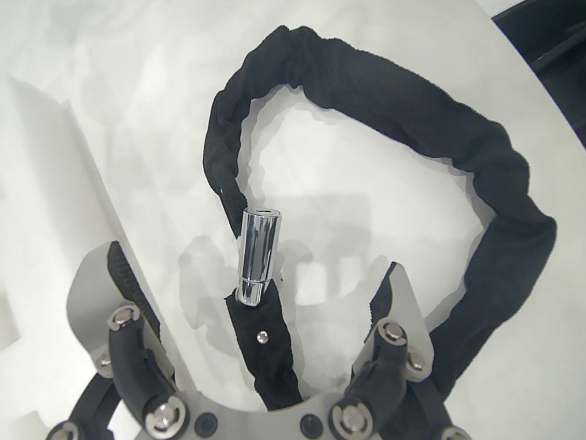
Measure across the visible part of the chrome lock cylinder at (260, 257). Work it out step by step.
Physical size: about 1.7 cm
Opposite edges: (239, 255), (274, 259)
Size in pixels = sqrt((274 - 239)^2 + (259 - 255)^2) = 35 px
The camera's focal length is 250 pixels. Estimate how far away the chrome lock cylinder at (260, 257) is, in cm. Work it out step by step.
Distance from the camera = focal length * physical size / size in pixels = 250 * 1.7 / 35 = 12.1 cm
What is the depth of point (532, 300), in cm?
12.1
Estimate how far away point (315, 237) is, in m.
0.15
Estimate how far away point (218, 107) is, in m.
0.14
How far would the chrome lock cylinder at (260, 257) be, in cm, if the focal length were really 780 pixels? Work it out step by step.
Distance from the camera = focal length * physical size / size in pixels = 780 * 1.7 / 35 = 37.9 cm
